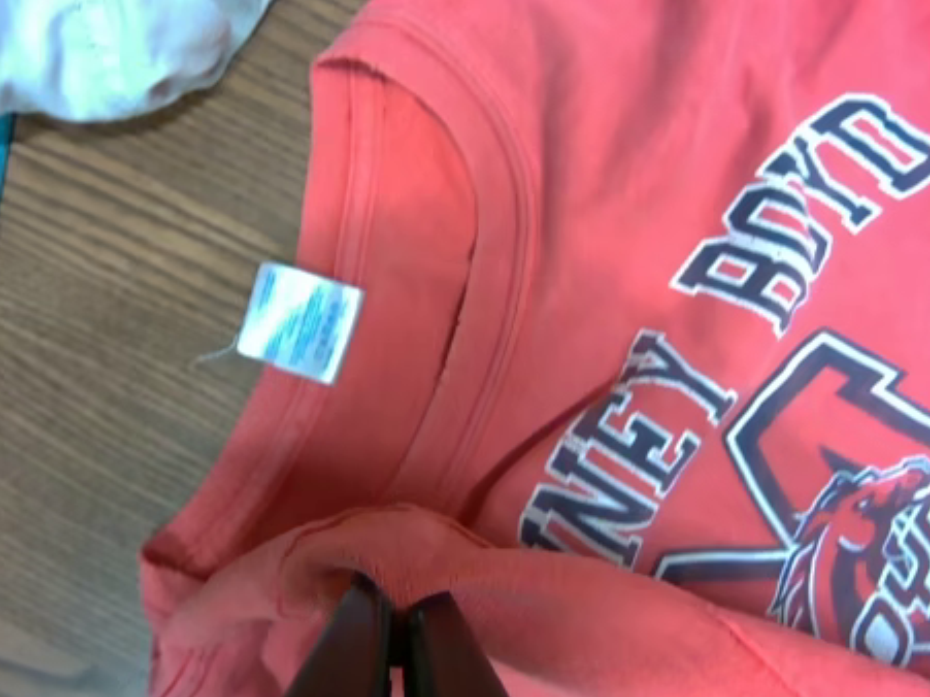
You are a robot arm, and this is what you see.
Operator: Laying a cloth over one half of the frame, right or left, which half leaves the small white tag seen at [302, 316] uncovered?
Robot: right
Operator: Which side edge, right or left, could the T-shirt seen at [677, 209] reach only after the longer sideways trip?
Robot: left
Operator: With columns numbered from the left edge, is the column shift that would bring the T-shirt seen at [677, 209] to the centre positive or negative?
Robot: negative
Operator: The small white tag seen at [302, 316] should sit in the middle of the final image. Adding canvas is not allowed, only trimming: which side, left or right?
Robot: right
